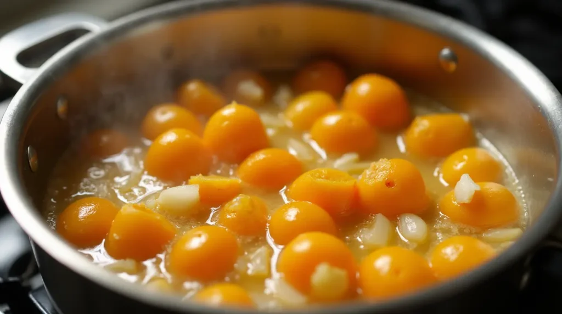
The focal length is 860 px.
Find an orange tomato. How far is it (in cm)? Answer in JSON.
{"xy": [483, 207], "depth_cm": 34.1}
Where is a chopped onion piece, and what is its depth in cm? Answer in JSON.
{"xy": [180, 199], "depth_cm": 34.2}
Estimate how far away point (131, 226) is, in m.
0.32
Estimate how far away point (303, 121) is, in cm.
39.9
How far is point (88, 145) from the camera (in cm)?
38.7
